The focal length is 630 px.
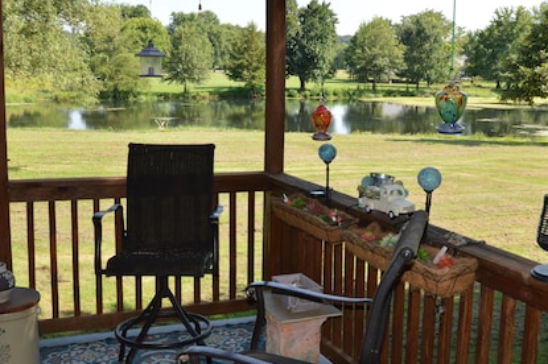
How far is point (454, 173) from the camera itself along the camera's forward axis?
50.8 feet

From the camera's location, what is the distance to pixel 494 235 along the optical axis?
10414 mm

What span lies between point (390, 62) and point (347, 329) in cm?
1459

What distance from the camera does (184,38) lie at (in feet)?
52.9

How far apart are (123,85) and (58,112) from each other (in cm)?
230

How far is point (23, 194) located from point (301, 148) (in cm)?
1513

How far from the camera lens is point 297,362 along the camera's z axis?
83.1 inches

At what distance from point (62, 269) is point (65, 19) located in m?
7.10

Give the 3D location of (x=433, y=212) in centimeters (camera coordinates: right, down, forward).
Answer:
(309, 60, 1199)

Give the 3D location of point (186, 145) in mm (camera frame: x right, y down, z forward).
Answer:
(-494, -208, 3653)

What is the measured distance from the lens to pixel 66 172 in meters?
15.0

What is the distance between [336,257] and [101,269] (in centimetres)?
119

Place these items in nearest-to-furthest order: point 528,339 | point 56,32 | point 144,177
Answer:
point 528,339 < point 144,177 < point 56,32

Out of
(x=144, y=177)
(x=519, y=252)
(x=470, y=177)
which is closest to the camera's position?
(x=144, y=177)

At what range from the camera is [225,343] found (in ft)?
12.0

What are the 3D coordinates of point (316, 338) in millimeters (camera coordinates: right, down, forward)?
(198, 725, 2929)

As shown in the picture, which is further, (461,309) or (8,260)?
(8,260)

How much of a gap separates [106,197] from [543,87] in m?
17.2

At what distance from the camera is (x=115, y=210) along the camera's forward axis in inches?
135

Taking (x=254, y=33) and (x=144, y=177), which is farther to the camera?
(x=254, y=33)

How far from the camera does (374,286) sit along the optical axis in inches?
112

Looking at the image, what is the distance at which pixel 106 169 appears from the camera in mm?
15514

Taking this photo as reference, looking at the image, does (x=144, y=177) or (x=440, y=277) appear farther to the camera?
(x=144, y=177)
